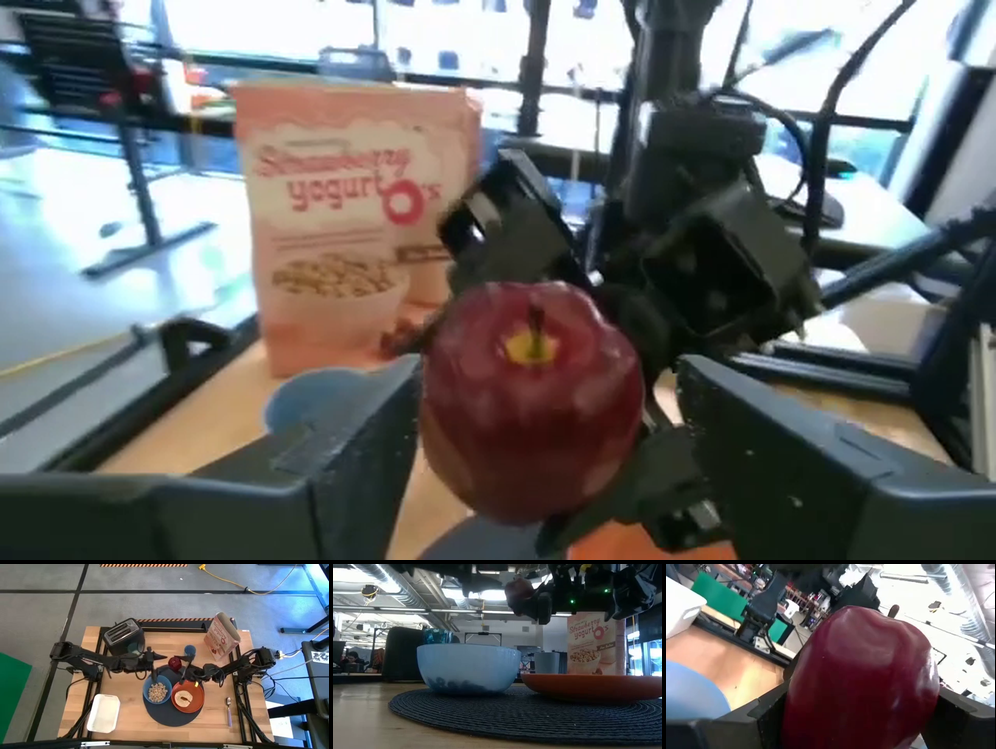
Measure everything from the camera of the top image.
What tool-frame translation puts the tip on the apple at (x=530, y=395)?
0.4 cm to the left, 1.2 cm down, 1.0 cm forward.

